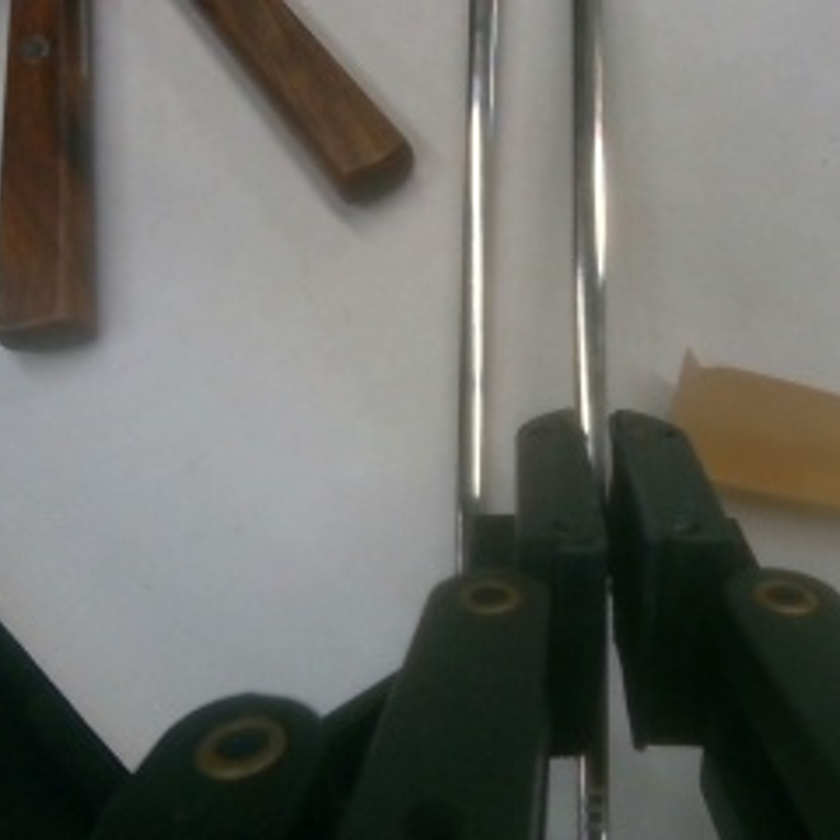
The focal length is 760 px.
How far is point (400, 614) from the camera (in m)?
0.128
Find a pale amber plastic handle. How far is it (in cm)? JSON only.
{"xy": [799, 446], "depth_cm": 11.6}
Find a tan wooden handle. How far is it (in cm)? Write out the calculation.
Location: (323, 106)
Endpoints: (278, 107), (333, 64)
Apparent span = sqrt((333 - 278)^2 + (107 - 64)^2) = 70 px
Physical span: about 1.3 cm
Distance from the camera = focal length * physical span / apparent span = 760 * 1.3 / 70 = 14.1 cm
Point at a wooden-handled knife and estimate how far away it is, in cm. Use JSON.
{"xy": [47, 218], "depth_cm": 14.0}
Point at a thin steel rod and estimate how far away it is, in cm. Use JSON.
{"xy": [474, 71], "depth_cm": 15.4}
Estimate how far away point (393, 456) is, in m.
0.135
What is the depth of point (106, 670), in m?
0.129
